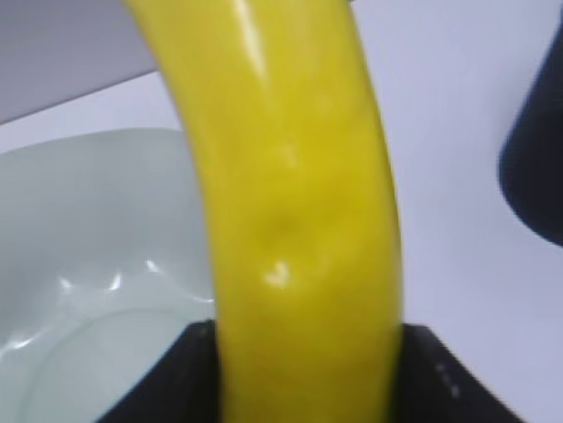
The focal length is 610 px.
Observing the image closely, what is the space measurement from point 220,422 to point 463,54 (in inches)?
11.71

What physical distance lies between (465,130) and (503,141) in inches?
0.80

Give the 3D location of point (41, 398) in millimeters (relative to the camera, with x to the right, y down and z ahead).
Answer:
(-101, 79, 263)

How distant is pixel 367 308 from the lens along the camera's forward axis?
93 millimetres

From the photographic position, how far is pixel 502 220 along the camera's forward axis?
297mm

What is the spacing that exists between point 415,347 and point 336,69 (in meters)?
0.049

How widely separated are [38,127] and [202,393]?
0.279m

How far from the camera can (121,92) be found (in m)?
0.350

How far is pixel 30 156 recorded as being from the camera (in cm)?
25.8

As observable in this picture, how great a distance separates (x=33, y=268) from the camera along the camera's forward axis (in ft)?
0.899

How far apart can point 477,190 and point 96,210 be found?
0.182 meters

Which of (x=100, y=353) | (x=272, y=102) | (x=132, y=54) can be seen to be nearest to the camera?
(x=272, y=102)

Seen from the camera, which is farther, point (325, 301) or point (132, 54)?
point (132, 54)

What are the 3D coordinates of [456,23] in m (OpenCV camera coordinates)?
(0.103, -0.111, 0.360)

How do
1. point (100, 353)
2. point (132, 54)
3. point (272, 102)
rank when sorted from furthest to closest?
point (132, 54)
point (100, 353)
point (272, 102)

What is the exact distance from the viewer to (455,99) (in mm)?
333

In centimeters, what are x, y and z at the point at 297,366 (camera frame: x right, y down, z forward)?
(0.2, 2.3, 9.0)

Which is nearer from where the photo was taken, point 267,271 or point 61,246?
point 267,271

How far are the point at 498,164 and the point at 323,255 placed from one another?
24.5cm

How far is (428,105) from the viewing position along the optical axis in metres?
0.332

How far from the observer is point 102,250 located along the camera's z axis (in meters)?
0.279

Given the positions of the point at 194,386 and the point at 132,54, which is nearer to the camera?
the point at 194,386

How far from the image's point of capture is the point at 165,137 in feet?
0.870
